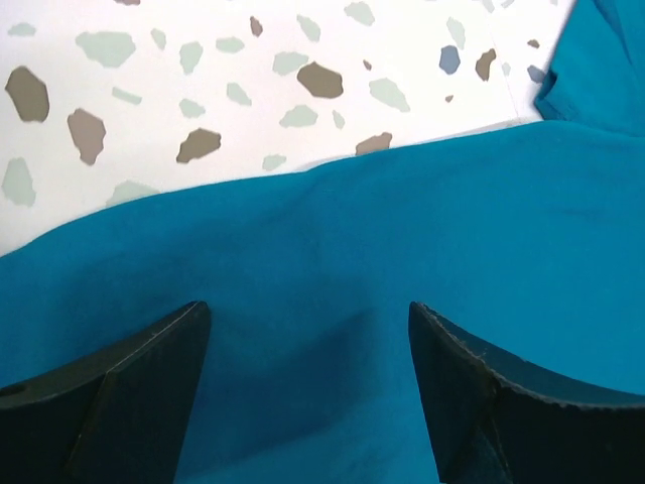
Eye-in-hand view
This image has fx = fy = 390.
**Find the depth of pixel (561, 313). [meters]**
0.202

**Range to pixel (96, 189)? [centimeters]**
14.4

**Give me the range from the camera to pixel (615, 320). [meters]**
0.212

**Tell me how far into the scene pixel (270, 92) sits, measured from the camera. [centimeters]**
16.7

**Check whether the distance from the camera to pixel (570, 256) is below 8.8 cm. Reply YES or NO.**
NO

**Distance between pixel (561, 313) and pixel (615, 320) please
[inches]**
1.5

